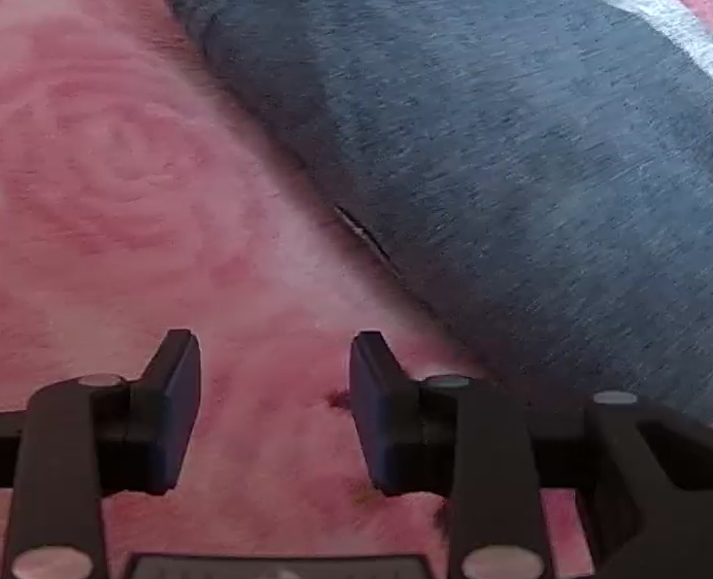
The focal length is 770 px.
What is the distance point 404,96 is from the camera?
23.5 cm

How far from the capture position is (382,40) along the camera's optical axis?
0.24 meters

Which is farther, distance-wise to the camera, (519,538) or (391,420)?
(391,420)

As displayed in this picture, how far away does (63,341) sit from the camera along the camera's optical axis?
0.637 feet

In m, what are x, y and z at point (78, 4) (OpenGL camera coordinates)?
(-0.111, 0.113, -0.277)

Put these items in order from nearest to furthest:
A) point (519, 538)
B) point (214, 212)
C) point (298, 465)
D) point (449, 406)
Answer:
1. point (519, 538)
2. point (449, 406)
3. point (298, 465)
4. point (214, 212)

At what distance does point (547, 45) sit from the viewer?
253mm

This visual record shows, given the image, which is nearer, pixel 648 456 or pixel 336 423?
pixel 648 456

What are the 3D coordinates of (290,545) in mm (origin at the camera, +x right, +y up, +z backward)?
(-16, -66, -189)

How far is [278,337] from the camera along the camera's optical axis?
0.23 metres

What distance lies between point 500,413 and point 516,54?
0.18m

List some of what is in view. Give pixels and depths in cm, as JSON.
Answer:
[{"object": "folded blue-grey garment", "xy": [509, 143], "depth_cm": 23.0}]

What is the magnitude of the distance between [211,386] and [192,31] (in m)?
0.14

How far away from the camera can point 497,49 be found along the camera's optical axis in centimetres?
24.5

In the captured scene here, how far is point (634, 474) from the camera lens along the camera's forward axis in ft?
0.26

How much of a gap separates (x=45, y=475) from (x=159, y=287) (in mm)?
145

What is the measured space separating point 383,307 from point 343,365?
2.9cm

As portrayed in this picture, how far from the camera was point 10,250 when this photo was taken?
20.2 centimetres
